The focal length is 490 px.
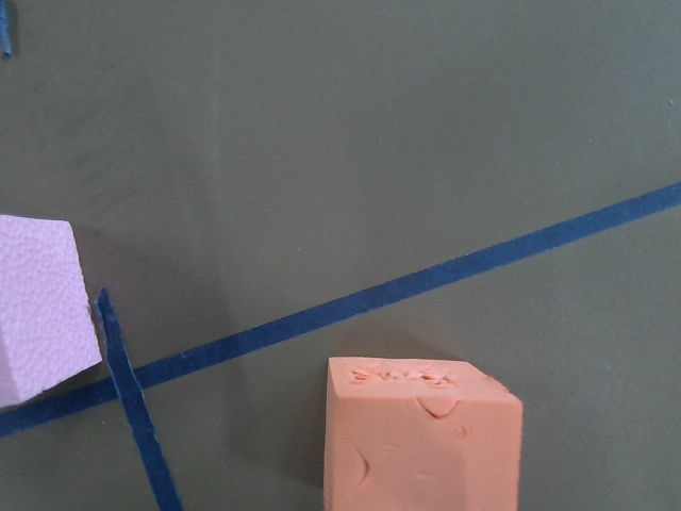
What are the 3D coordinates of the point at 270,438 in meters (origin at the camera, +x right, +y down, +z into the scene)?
(-0.030, 0.078, 0.214)

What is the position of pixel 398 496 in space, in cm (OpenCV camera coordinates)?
(1.8, 7.5, 15.6)

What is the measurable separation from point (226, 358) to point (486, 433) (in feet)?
0.364

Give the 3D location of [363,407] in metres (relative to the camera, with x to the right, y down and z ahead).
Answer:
(0.007, 0.047, 0.156)

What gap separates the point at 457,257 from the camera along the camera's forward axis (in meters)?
0.218

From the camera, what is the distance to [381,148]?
0.215 m

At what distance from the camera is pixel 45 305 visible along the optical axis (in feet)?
0.568

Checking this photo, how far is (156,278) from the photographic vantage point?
0.210 m

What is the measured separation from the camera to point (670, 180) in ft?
0.733

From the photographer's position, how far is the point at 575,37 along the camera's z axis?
0.219 m

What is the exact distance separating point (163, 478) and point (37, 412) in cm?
5.9

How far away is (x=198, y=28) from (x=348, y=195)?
0.094 metres

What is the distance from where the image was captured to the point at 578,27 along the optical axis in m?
0.219

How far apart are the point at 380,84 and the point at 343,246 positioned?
72 millimetres

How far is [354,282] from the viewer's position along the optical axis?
0.215m

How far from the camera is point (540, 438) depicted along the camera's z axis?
222 mm

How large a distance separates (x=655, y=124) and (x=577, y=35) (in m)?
0.054

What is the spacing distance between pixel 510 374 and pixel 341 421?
10.0 centimetres
